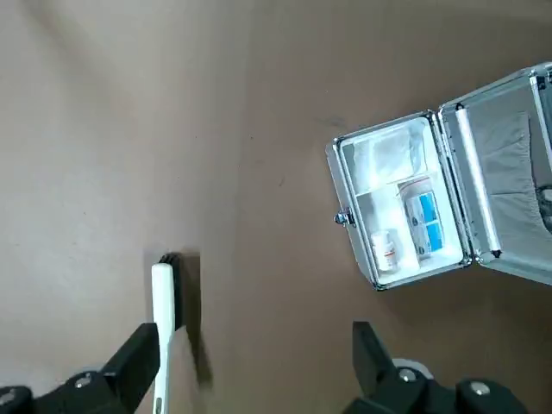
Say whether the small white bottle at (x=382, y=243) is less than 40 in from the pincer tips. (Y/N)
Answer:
Y
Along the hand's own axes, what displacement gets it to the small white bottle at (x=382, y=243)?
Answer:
6.8 in right; 1.7 in down; 14.3 in forward
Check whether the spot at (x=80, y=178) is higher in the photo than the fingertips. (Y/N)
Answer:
Y
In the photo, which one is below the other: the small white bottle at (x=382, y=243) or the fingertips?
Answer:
the fingertips
